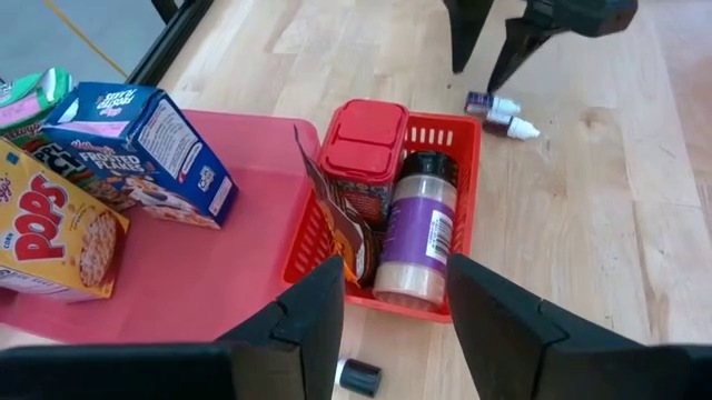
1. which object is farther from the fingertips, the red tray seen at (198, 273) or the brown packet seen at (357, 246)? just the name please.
The red tray.
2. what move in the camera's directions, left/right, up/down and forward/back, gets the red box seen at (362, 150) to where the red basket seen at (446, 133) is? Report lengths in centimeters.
Right: 6.6 cm / up: 2.0 cm / forward: 4.8 cm.
